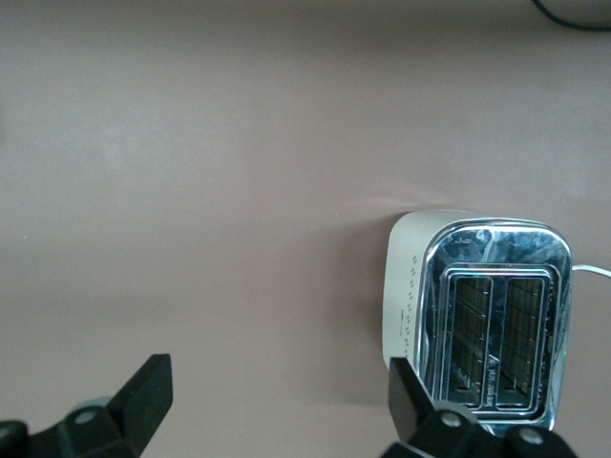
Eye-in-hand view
Give the straight-line distance between the toaster and the tool tip. Answer in millimeters. Tell me briefly.
=> The separation between the fingertips and the toaster measures 294 mm.
